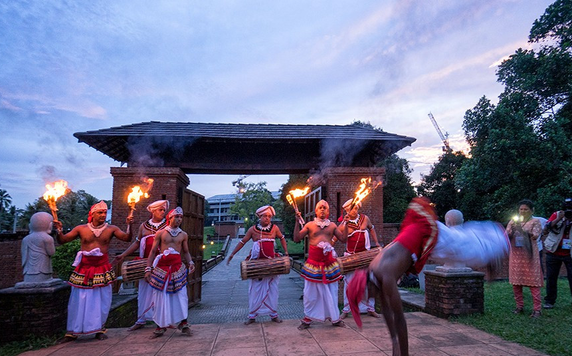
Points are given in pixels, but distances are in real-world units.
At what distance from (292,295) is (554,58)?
16125 millimetres

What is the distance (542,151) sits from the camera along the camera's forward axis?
1463cm

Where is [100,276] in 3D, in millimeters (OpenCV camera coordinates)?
(-2870, 1540, 5517)

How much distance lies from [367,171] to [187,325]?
18.4 ft

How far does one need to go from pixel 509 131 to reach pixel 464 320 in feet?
43.0

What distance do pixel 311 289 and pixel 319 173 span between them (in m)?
4.20

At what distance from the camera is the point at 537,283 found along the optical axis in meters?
5.62

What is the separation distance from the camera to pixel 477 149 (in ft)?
58.2

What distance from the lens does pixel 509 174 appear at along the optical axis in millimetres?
16487

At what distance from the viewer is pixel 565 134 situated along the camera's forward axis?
14.5 meters

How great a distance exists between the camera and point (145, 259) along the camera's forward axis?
19.9 ft

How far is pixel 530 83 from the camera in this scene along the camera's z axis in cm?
1608

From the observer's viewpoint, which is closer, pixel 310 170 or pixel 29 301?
pixel 29 301

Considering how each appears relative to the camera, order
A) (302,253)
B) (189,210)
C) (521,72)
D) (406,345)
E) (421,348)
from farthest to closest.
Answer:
(302,253)
(521,72)
(189,210)
(421,348)
(406,345)

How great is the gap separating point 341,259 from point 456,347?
1972 mm

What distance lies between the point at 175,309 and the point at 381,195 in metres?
5.91

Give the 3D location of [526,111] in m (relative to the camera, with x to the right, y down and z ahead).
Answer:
(11.74, -3.22, 16.20)

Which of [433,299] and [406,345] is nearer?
[406,345]

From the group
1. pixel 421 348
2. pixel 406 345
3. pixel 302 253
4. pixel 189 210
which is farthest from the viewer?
pixel 302 253

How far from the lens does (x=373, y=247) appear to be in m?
6.17

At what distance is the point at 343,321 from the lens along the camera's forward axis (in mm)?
5949

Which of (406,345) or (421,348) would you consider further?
(421,348)

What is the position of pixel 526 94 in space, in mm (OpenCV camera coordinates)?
(11992, -4116, 16561)
